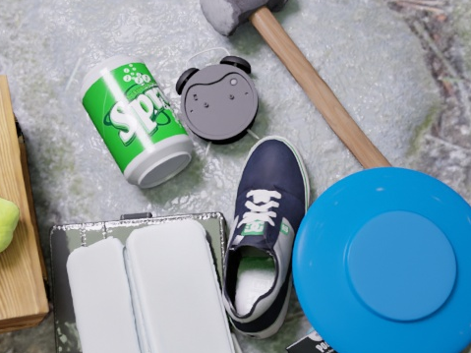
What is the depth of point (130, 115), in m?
0.995
